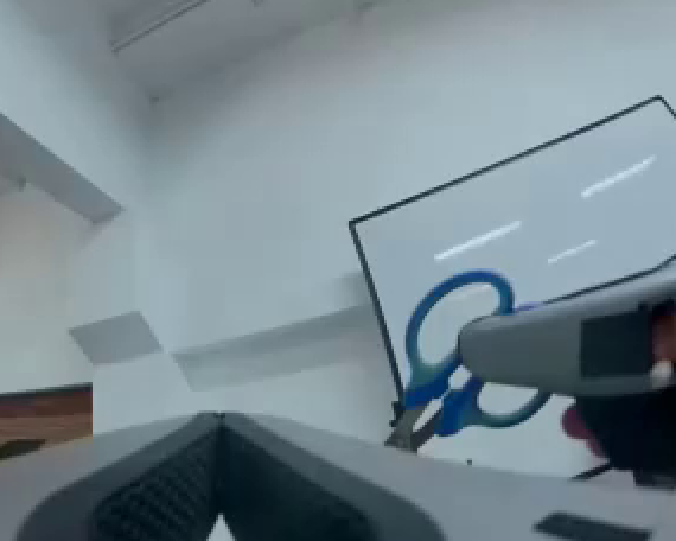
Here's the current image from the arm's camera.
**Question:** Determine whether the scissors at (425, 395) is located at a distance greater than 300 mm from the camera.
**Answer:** no

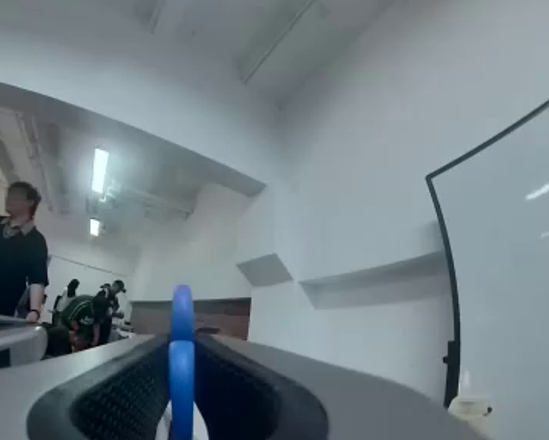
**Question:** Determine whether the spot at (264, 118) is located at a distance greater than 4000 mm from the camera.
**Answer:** no

